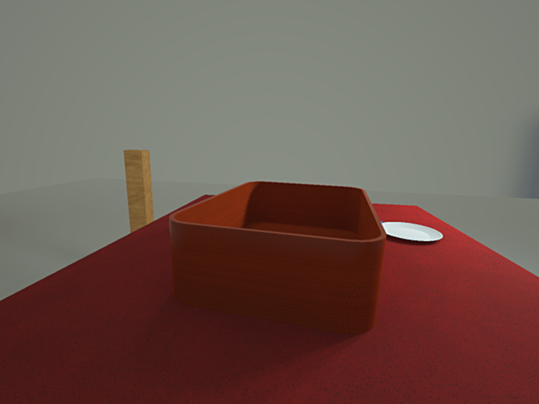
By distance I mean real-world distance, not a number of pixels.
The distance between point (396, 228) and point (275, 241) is 19.3 inches.
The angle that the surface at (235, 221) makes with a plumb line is 0 deg.
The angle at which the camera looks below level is 12 deg.
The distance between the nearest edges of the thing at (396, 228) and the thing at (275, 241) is 2.2 inches.
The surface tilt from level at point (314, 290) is 90 deg.
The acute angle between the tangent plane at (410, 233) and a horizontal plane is 0 deg.
